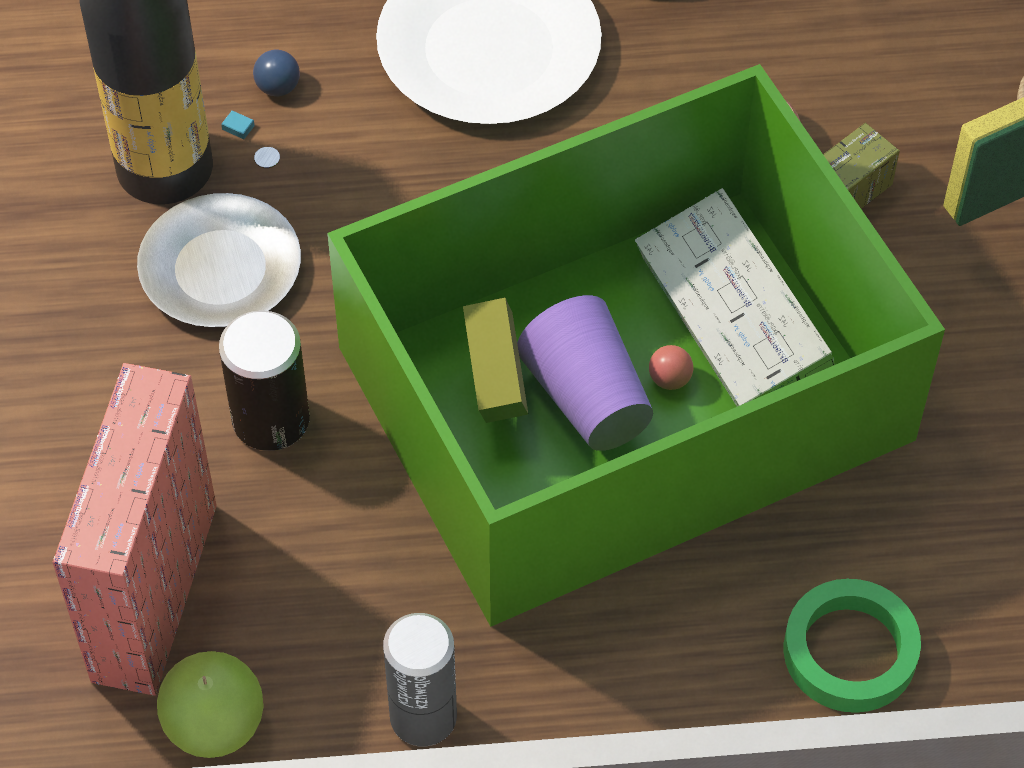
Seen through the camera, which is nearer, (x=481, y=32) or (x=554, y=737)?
(x=554, y=737)

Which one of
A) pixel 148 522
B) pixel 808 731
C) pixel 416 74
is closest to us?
pixel 808 731

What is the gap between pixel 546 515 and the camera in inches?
76.53

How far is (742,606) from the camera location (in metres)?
2.066

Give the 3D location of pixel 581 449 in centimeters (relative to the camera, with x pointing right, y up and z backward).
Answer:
(5.9, -5.5, -214.2)

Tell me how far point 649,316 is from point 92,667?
57.2cm

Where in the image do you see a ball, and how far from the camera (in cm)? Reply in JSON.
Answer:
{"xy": [276, 73], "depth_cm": 231.3}

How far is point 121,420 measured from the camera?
6.302ft

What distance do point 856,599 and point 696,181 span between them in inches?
16.30

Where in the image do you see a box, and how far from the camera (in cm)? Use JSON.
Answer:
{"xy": [137, 529], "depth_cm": 187.1}

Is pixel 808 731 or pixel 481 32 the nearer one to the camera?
pixel 808 731

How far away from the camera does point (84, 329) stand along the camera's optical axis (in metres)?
2.209

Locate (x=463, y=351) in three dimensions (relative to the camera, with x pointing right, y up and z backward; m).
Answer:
(-0.042, 0.028, -2.194)

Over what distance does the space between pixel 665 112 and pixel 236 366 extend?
41.8 centimetres

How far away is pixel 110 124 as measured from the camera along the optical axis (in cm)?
220.9

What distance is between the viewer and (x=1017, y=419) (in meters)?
2.161

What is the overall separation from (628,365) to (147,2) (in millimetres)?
494

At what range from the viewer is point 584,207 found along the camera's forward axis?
218.4cm

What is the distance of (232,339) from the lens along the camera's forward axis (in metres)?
2.058
